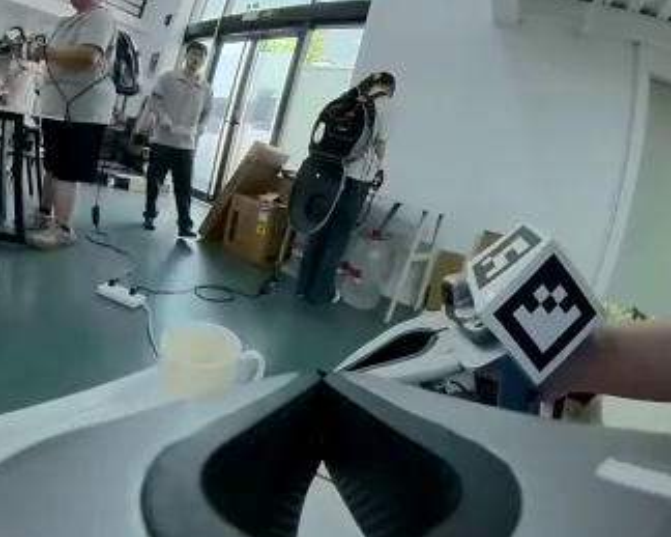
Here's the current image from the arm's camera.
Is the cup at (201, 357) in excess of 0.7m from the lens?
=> Nope.
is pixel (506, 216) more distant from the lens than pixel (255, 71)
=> Nope.
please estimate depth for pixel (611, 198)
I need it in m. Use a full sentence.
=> Relative to the camera, pixel (611, 198) sits at a depth of 1.82m.
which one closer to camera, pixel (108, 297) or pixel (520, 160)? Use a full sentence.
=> Between pixel (520, 160) and pixel (108, 297), the nearer to the camera turns out to be pixel (108, 297).
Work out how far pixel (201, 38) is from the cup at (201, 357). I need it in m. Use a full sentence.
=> Pixel (201, 38) and the cup at (201, 357) are 5.37m apart.
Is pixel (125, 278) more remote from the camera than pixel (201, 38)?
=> Nope.
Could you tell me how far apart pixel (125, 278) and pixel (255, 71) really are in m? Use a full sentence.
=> A straight line from pixel (125, 278) to pixel (255, 71) would be 3.28m long.
